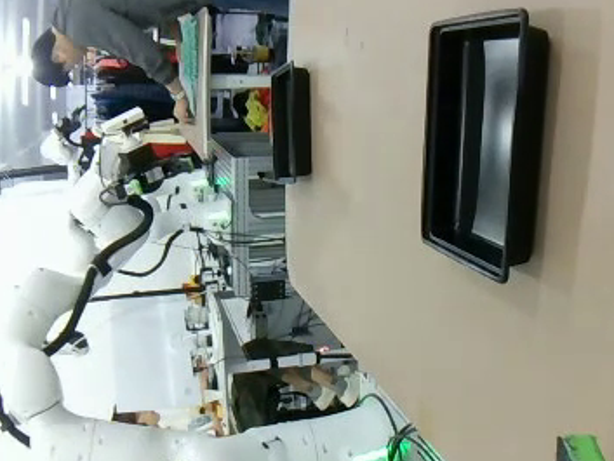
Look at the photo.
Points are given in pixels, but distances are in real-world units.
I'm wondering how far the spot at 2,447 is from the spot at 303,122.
About 4.08 meters.
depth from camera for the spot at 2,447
About 3.98 meters.
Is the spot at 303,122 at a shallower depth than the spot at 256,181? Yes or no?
Yes.
